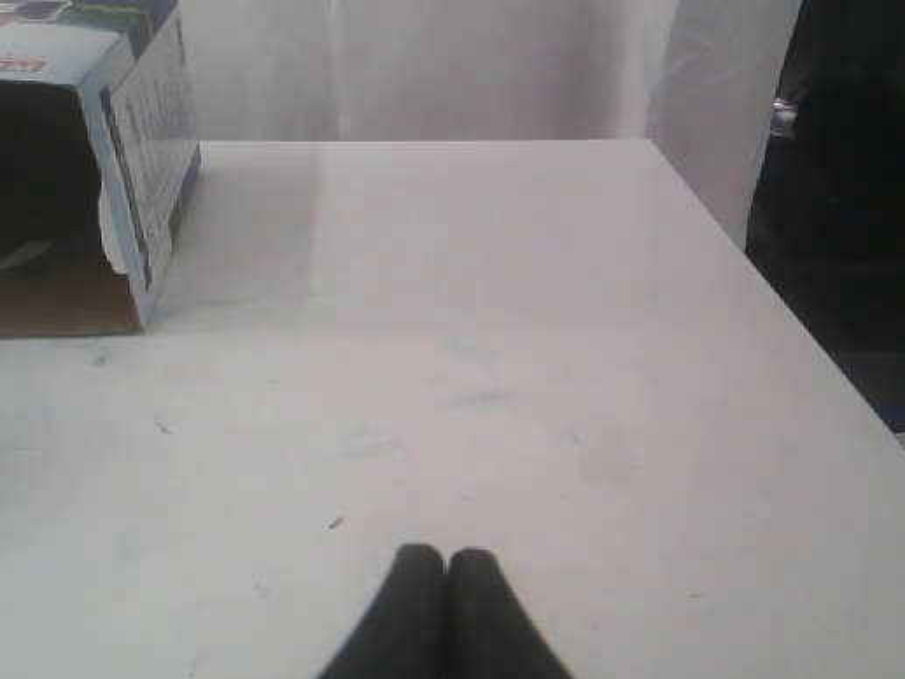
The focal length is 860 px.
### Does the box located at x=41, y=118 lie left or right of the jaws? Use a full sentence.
Horizontally, the box is offset from the gripper to the left.

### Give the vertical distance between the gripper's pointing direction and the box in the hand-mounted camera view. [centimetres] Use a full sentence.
The up/down offset of the box from the tool axis, in the gripper frame, is 4.6 centimetres up.

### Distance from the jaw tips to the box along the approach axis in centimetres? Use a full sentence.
The axial distance from the jaws to the box is 32.1 centimetres.

